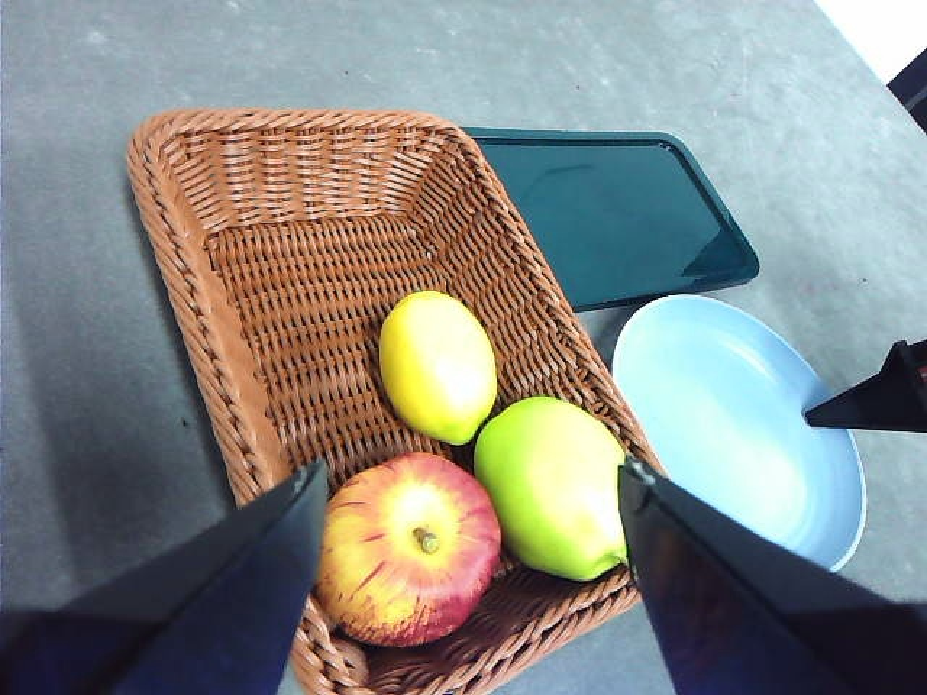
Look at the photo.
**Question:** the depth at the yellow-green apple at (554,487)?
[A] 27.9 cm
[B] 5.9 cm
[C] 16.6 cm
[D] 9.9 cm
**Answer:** [A]

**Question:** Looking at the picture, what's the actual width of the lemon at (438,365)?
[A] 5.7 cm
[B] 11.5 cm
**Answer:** [A]

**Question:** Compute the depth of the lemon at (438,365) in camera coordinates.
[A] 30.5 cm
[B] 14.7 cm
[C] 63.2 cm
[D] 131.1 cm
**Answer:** [A]

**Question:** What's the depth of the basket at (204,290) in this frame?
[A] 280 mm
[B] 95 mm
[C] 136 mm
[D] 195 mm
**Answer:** [A]

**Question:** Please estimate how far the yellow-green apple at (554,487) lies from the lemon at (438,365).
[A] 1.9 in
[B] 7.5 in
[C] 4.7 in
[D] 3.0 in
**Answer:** [D]

